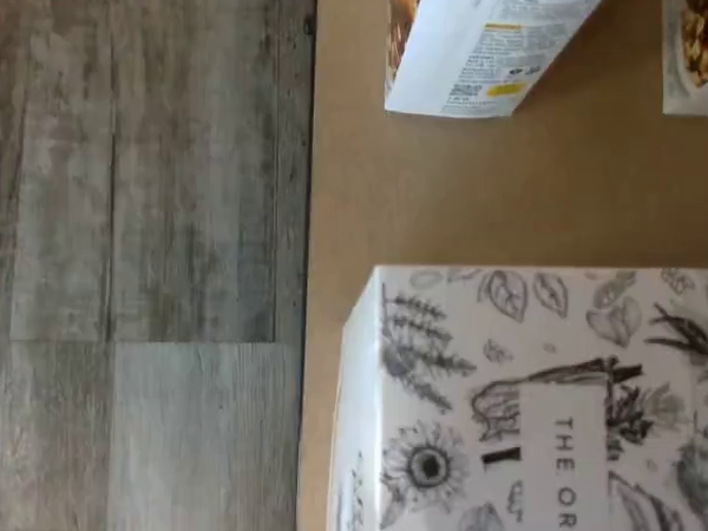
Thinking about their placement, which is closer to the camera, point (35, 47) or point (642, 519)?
point (642, 519)

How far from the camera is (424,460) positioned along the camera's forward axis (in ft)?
0.395

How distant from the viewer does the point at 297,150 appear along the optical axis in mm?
394

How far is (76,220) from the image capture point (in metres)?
0.380

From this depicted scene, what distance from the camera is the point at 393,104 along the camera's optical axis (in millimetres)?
313

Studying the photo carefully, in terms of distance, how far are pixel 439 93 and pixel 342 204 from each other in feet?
0.206

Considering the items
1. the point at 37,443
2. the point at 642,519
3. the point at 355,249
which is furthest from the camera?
the point at 37,443

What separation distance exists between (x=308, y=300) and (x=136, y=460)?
135mm

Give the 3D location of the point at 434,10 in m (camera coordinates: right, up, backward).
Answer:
(0.026, 0.080, -0.228)

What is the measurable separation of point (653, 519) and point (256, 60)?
1.112 ft

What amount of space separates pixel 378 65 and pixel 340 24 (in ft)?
0.085

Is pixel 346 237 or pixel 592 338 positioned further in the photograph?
pixel 346 237

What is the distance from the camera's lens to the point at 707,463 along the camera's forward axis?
12.2 centimetres

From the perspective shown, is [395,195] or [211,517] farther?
[211,517]

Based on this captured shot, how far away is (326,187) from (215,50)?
0.134 meters

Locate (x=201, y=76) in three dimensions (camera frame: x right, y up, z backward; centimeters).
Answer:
(-8.4, 10.4, -39.7)

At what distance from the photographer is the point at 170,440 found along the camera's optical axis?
36.6cm

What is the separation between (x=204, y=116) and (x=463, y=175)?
0.156 meters

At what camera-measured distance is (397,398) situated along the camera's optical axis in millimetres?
123

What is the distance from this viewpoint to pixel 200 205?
0.386 metres

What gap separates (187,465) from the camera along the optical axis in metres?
0.364

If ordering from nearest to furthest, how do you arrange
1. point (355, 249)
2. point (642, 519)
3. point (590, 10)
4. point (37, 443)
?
point (642, 519), point (590, 10), point (355, 249), point (37, 443)

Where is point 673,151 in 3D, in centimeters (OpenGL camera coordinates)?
(14.5, 5.1, -32.5)
